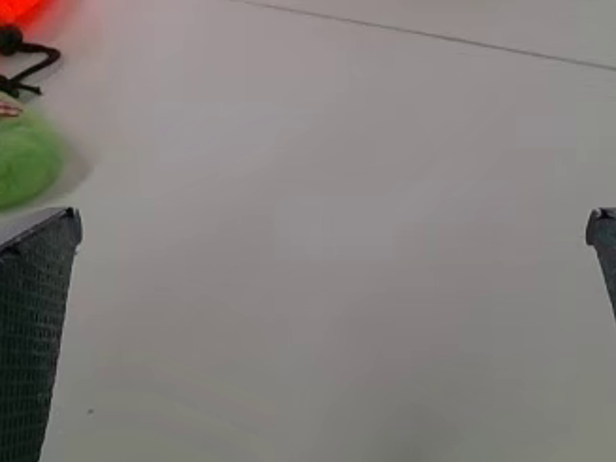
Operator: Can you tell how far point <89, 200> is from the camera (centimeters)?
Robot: 24.8cm
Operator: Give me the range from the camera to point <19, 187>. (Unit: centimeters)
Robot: 25.3cm
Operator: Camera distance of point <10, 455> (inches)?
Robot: 2.9in
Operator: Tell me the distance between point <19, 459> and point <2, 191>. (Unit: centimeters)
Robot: 19.4cm
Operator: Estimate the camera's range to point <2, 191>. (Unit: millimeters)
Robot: 251mm
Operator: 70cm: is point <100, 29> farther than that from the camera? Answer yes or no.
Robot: no
